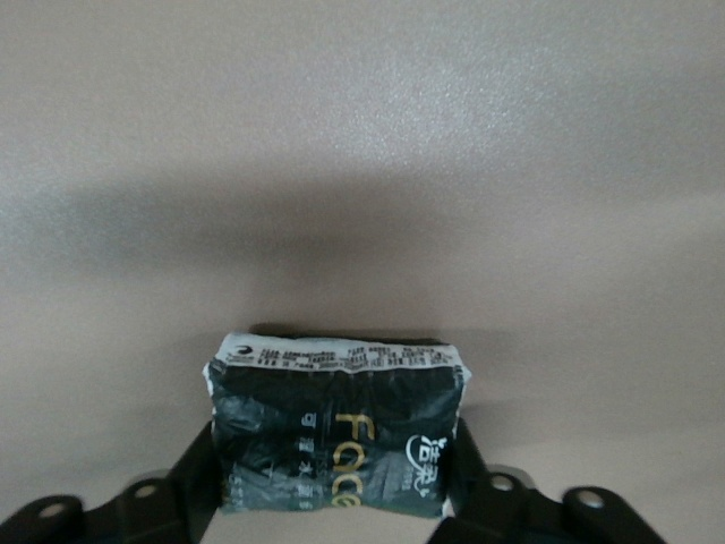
Looking at this photo, what's the depth of the spot at column 680, row 408? Answer: 15.6 cm
how far away is the spot at column 606, row 48 from the camera in this shot Answer: 12.6 cm
Work out how far the spot at column 638, row 48 is from the camera's viewpoint. Answer: 12.7 cm
how far away is the spot at column 486, row 37 from the camera in this shot Answer: 12.5 cm
The spot at column 238, row 312 — depth? Answer: 14.3 cm
What's the z-distance of the spot at column 194, row 228 from the camera? Answer: 13.7 cm
How far is the spot at column 118, row 322 from me, looking through this camera? Answer: 14.3 cm
